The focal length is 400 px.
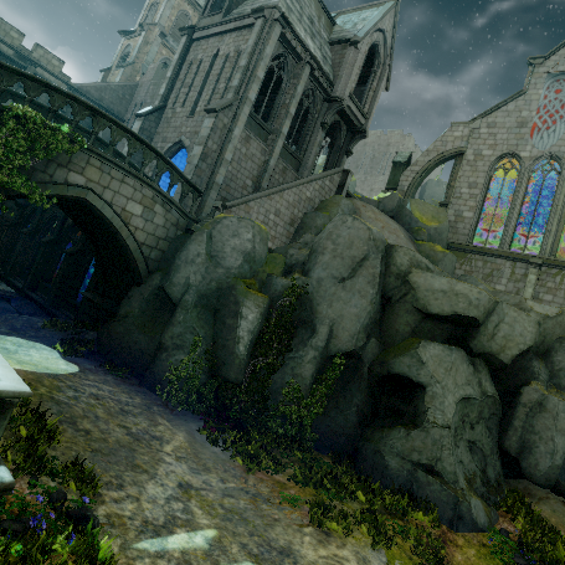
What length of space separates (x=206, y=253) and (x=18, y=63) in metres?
25.2

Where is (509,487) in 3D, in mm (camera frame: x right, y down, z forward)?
(6734, 6022, 12973)

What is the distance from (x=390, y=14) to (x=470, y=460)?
27912mm

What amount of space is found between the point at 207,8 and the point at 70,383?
951 inches

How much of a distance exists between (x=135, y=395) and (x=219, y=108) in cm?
1351

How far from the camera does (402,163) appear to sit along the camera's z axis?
101 feet

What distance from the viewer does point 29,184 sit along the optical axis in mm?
10281

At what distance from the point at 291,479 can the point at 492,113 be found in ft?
93.3

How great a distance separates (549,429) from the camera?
1292cm

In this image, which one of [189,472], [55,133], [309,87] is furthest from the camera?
[309,87]

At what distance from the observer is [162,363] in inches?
533

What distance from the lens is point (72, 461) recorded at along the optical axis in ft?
23.0

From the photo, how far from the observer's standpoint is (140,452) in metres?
9.13

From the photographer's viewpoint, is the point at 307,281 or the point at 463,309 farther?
the point at 307,281

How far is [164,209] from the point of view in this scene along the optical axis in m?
14.5

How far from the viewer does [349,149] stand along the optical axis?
91.9 ft

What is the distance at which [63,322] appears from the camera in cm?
1594

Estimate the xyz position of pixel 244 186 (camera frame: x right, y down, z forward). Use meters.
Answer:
(-2.15, -5.31, 21.28)

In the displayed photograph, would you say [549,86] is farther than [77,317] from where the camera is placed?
Yes

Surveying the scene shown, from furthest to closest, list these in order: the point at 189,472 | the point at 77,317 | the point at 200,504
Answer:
the point at 77,317 > the point at 189,472 > the point at 200,504

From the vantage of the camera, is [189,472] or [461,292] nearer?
[189,472]

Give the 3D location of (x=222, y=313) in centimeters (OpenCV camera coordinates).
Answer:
(-209, 101, 1375)

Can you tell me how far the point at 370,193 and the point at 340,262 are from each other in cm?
4701
